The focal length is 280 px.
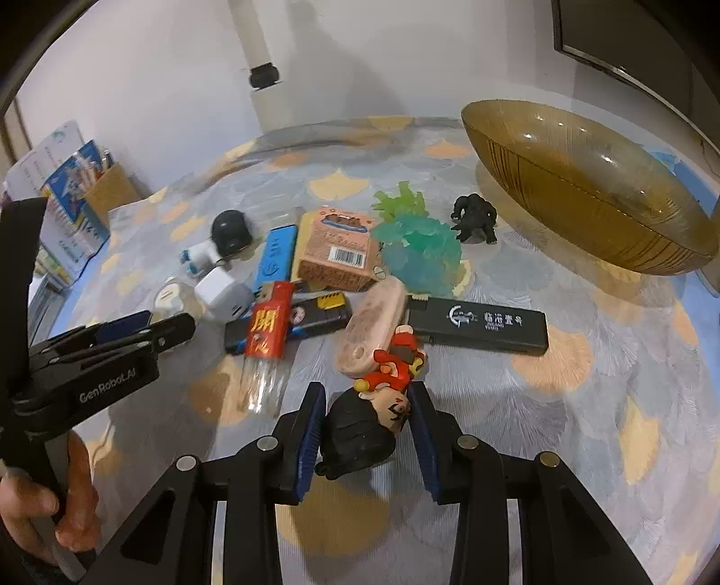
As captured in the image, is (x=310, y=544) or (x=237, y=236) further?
(x=237, y=236)

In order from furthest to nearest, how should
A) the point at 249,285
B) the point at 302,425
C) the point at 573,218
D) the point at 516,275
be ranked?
the point at 249,285, the point at 516,275, the point at 573,218, the point at 302,425

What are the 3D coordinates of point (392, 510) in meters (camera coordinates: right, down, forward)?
(0.013, 0.085, 0.102)

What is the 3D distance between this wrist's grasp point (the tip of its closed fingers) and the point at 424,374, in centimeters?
3.2

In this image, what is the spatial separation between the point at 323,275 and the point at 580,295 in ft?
0.55

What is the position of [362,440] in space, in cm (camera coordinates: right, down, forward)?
(0.0, 4.4, 9.4)

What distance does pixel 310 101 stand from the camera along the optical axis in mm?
297

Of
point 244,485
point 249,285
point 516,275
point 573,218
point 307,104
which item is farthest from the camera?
point 307,104

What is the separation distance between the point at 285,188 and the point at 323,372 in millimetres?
196

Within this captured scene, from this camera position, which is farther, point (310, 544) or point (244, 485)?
point (310, 544)

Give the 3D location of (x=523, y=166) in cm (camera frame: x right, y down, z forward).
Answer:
(9.1, -8.6, 12.1)

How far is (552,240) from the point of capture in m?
0.17

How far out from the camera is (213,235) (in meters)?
0.20

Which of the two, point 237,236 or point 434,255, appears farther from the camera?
point 237,236

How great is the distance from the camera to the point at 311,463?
80mm

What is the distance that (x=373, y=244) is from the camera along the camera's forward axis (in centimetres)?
17.2

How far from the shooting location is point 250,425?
0.441 ft

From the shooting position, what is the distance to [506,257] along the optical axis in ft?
0.56

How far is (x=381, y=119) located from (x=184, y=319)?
306 mm

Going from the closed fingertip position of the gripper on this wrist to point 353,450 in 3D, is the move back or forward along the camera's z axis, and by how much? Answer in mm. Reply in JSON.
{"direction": "back", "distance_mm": 36}

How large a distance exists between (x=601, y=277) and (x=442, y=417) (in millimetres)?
171

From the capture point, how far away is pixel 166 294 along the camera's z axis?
179 millimetres

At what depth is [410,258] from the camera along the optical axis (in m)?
0.15

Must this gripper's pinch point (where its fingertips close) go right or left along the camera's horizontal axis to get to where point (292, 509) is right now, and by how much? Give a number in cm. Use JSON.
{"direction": "left", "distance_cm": 3.5}

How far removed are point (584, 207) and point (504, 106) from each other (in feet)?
0.64

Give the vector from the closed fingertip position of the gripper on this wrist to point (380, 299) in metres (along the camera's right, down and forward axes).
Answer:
(0.008, -0.047, 0.012)

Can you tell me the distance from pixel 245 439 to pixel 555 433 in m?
0.16
